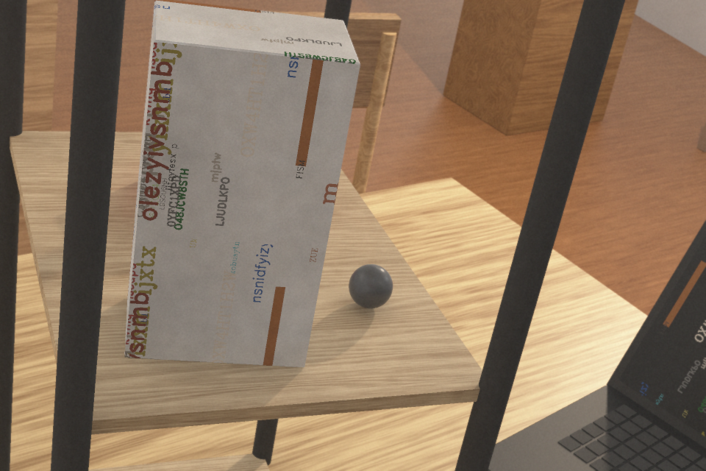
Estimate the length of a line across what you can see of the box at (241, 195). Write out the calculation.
Physical size ≈ 18.0 cm
Edges: (226, 363), (259, 10)
Apparent size = √((259 − 226)² + (363 − 10)²) = 355 px
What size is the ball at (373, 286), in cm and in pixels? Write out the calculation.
Physical size ≈ 2.5 cm
Edges: (348, 286), (392, 286)
Apparent size = 392 − 348 = 44 px
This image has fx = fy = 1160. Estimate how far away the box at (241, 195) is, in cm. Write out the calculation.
Distance from the camera = focal length × physical size / apparent size = 1160 × 18.0 / 355 = 58.8 cm
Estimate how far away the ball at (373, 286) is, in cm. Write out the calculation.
Distance from the camera = focal length × physical size / apparent size = 1160 × 2.5 / 44 = 65.9 cm
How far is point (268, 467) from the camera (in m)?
1.009
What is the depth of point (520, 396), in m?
1.181
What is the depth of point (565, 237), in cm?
333.6
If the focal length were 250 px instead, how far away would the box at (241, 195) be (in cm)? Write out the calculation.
Distance from the camera = focal length × physical size / apparent size = 250 × 18.0 / 355 = 12.7 cm
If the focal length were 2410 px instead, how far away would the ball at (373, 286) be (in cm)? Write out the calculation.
Distance from the camera = focal length × physical size / apparent size = 2410 × 2.5 / 44 = 136.9 cm
